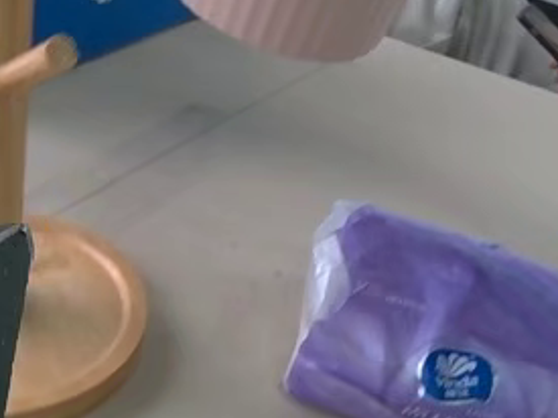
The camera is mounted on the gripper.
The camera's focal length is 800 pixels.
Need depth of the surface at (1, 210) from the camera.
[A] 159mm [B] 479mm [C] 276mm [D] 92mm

C

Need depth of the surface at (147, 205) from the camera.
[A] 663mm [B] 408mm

B

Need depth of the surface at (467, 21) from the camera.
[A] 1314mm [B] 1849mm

A

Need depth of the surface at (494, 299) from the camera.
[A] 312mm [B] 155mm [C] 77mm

A

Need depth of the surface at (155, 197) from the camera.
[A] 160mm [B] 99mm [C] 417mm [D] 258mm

C

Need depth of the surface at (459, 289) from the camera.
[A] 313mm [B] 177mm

A

